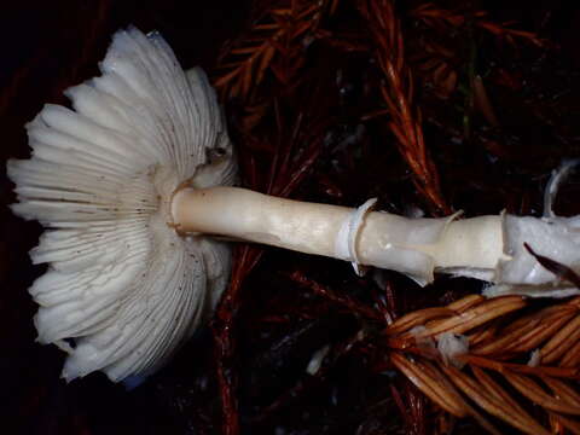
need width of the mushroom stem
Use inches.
Roughly 0.3 inches.
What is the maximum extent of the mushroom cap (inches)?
Roughly 2.1 inches.
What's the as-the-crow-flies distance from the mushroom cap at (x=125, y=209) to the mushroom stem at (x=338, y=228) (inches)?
Roughly 1.3 inches.
